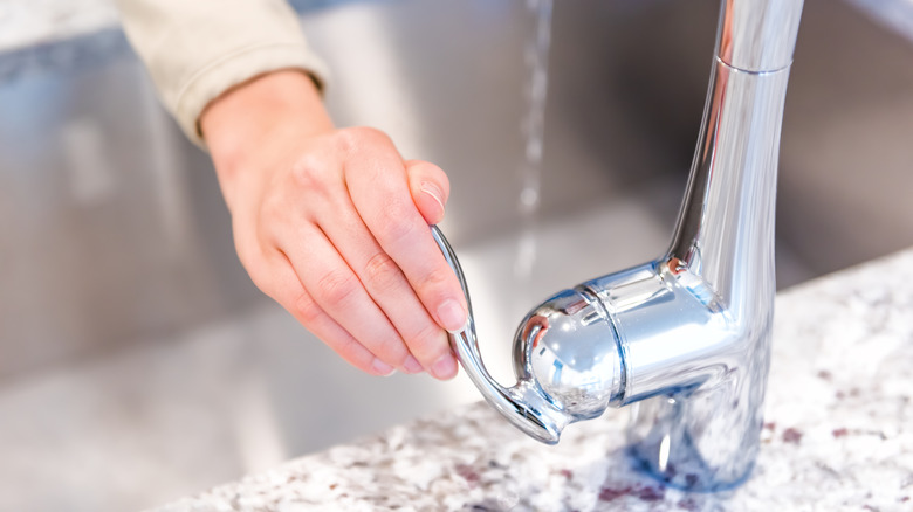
**So how far away from us is the sleeve cuff at x=239, y=75 in this picture? Round it.**
approx. 68 cm

**Looking at the picture, what's the actual width of the faucet base at x=695, y=440? Round it.**
approx. 5 cm

**How big is the faucet lever at x=499, y=396 along its longest side? Round it.**
approx. 9 cm

**What does the faucet lever at x=499, y=396 measure across? Round it.**
approx. 2 cm

